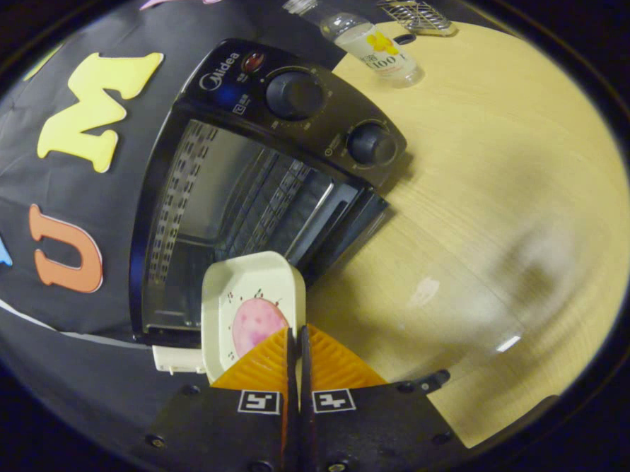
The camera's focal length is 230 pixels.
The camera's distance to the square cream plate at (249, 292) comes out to 18.5 cm.
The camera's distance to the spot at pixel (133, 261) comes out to 14.7 cm.
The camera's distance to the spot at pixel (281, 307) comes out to 15.6 cm.
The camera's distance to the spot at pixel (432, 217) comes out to 17.6 cm.
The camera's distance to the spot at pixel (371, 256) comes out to 21.4 cm.
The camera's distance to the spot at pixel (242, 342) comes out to 16.4 cm.
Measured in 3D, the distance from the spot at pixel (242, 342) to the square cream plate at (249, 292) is 5.1 cm.
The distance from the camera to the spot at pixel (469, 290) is 13.7 cm.
